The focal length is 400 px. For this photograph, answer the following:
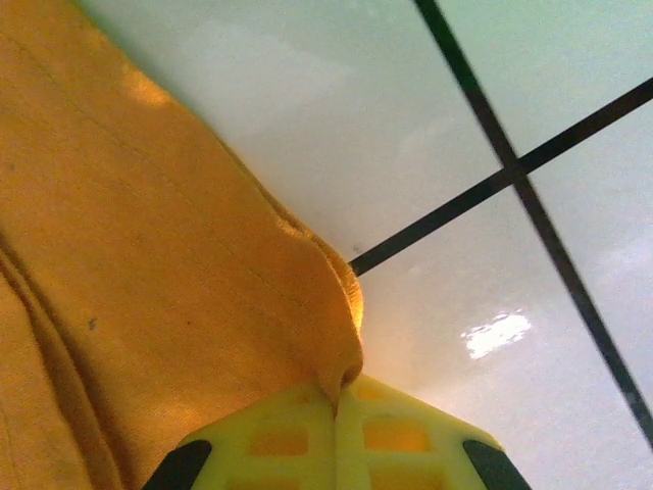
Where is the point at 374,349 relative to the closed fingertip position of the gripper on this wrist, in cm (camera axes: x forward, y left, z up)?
(0.3, -1.0, 1.1)

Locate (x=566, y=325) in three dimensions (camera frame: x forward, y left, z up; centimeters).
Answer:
(9.4, -5.6, -1.8)

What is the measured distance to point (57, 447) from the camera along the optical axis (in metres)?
0.093

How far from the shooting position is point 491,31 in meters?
0.081

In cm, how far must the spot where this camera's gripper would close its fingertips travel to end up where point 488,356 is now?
3.8

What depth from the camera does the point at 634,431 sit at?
0.326 ft

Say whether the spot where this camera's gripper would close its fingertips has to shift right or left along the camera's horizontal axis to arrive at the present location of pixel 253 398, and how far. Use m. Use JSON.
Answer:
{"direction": "left", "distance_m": 0.019}

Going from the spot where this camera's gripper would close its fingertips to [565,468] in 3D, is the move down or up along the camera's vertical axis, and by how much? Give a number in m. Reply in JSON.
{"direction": "down", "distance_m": 0.021}

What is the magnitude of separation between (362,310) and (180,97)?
0.061m

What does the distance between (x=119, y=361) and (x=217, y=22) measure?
0.076m

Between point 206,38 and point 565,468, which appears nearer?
point 206,38

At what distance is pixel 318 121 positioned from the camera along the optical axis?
85mm

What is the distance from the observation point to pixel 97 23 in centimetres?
8.1

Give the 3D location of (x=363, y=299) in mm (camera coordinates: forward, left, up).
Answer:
(92, -9, -11)

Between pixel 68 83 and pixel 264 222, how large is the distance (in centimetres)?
4.7

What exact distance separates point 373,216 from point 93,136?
60 millimetres

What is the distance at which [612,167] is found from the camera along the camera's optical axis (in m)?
0.086

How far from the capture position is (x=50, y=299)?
8.8cm

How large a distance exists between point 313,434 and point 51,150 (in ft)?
0.246

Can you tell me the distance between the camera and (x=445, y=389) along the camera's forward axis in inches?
3.85

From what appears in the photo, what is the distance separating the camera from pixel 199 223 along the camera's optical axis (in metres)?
0.086

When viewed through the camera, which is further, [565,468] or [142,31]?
[565,468]

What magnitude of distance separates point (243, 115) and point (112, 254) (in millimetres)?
41

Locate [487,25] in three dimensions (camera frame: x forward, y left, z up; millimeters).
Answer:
(80, -32, 45)
